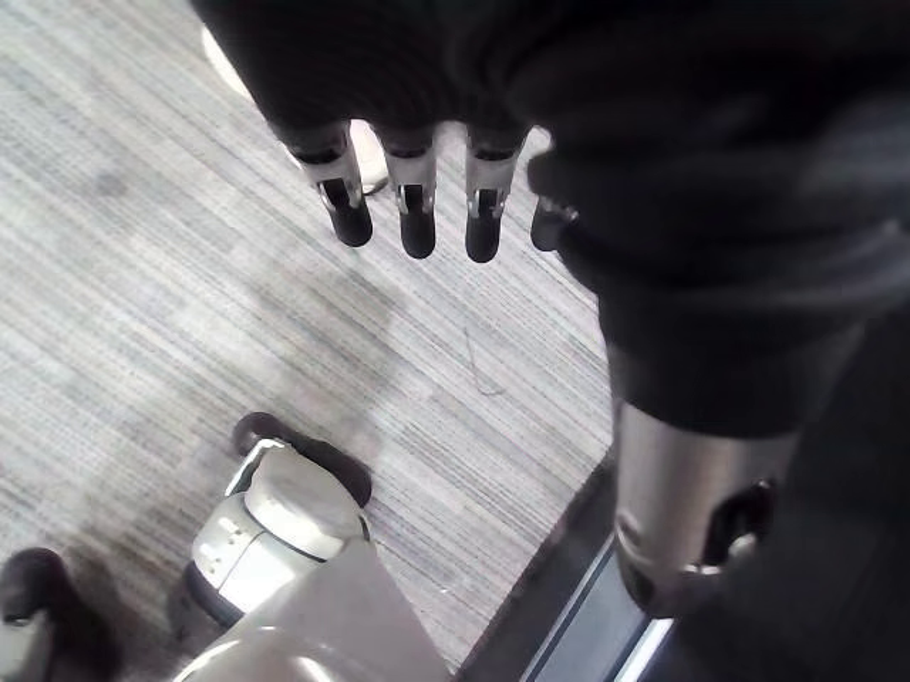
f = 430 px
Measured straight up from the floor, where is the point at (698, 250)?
0.509 m
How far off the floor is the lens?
0.561 m
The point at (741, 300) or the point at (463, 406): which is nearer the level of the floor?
the point at (463, 406)
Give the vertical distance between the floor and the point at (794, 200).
0.518 m
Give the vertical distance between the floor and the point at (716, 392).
0.500 m
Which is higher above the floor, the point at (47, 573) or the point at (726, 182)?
the point at (726, 182)
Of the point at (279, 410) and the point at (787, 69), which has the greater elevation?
the point at (787, 69)
